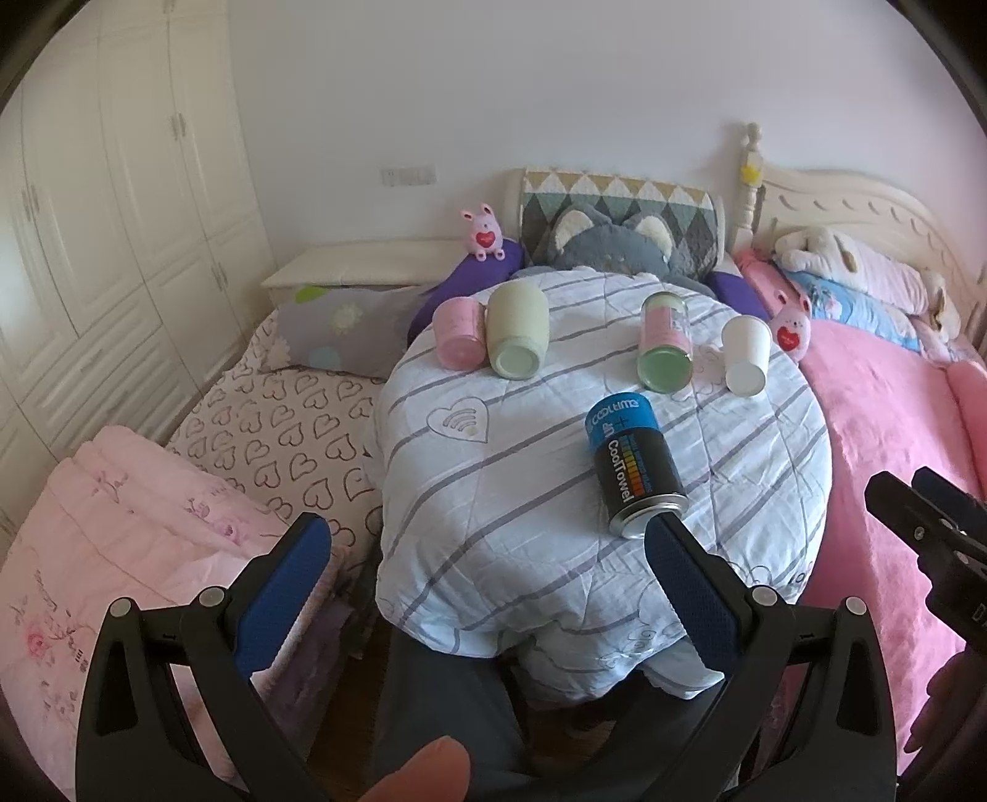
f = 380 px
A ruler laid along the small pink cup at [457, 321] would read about 8.8 centimetres.
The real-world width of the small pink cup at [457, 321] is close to 5.6 centimetres.
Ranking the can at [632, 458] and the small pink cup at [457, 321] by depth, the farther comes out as the small pink cup.
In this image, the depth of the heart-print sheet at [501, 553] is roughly 28.7 centimetres.
